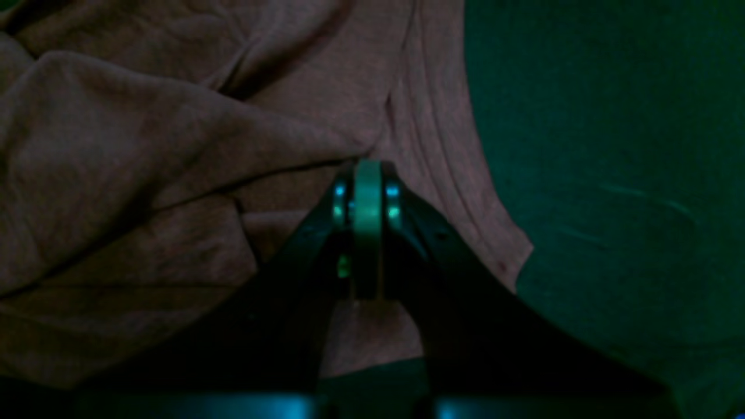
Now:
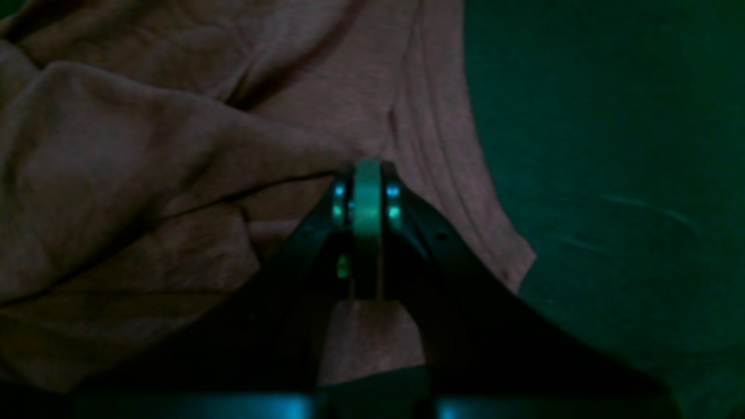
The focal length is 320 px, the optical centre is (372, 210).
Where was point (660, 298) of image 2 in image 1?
[660, 291]
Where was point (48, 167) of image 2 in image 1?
[39, 157]
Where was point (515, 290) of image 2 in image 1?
[513, 282]
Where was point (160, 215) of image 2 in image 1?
[152, 206]
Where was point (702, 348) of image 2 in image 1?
[702, 341]
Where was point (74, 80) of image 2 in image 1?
[66, 68]
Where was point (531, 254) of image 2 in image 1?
[528, 245]
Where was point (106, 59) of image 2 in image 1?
[98, 47]
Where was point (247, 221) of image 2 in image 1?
[241, 213]
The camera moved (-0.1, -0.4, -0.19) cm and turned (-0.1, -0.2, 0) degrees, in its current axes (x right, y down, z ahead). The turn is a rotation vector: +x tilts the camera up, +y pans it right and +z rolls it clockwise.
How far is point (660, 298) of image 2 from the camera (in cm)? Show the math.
Same point in image 1: (660, 291)
Lens distortion: small
With the camera's turn undone = (660, 291) rotated by (0.1, 0.2, 0) degrees = (662, 291)
Shift in y = 291 - 298 = -7 px, too small to triangulate
Estimated depth ~ 14.3 cm
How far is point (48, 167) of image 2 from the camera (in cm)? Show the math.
Same point in image 1: (39, 157)
Lens distortion: small
With the camera's turn undone = (39, 157) rotated by (0.1, 0.2, 0) degrees = (41, 157)
Shift in y = 157 - 167 = -10 px
Pixels from centre = 157 - 210 = -53 px
Depth = (focal length * move down - pixels from centre * move ahead) / shift = (320 * (-0.4) - (-53) * (-0.19)) / (-10) = (-128 - 10.07) / (-10) = -138.07 / (-10) = 13.8 cm
